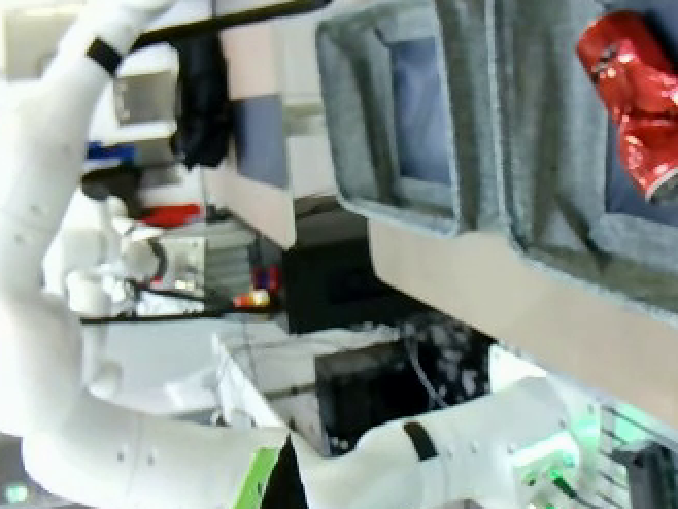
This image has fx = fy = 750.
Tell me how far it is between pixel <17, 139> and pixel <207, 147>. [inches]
65.7
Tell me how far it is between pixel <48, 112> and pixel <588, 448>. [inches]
26.8
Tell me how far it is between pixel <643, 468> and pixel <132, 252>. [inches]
63.7
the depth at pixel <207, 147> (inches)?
89.7
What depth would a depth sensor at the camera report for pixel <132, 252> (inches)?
80.7
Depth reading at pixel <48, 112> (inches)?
25.4
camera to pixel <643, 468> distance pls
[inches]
28.1
